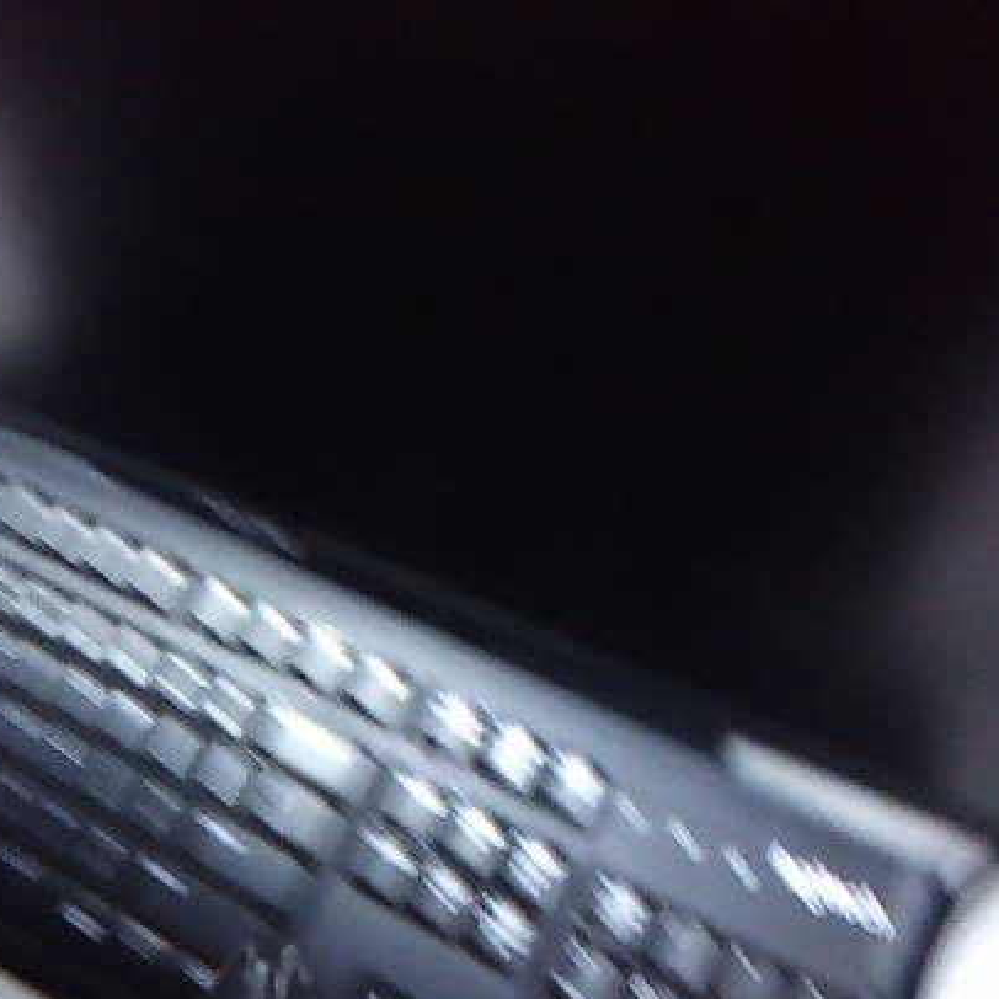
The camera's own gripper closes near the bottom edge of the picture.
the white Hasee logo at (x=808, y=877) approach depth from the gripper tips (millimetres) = 152
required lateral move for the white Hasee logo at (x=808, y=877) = right
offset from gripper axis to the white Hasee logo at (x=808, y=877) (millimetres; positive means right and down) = 125, 160
